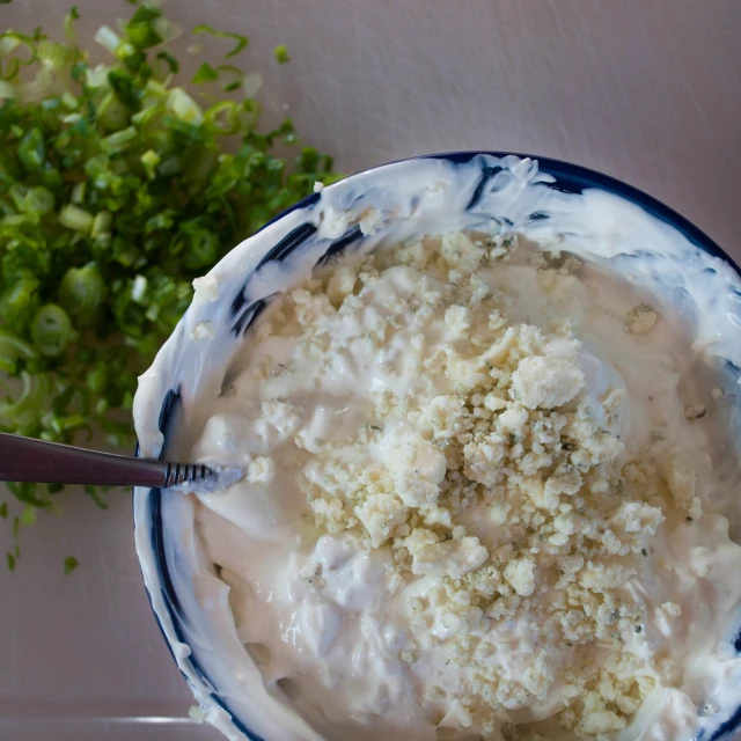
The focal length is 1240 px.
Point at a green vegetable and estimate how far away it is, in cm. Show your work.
Location: (51, 330)
Edges: (51, 303), (51, 357)
Size in the image = 357 - 303 = 54 px
True size ≈ 1.4 cm
Distance = focal length × true size / size in the image = 1240 × 1.4 / 54 = 32.1 cm
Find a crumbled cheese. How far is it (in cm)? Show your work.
Location: (547, 382)
Edges: (512, 384), (584, 379)
Size in the image = √((584 - 512)² + (384 - 379)²) = 72 px
True size ≈ 1.5 cm
Distance = focal length × true size / size in the image = 1240 × 1.5 / 72 = 25.8 cm
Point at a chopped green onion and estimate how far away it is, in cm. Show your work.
Location: (225, 35)
Edges: (196, 27), (244, 48)
Size in the image = √((244 - 196)² + (48 - 27)²) = 52 px
True size ≈ 1.5 cm
Distance = focal length × true size / size in the image = 1240 × 1.5 / 52 = 35.8 cm
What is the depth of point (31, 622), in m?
0.335
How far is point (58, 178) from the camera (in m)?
0.329
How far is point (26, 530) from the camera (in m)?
0.339
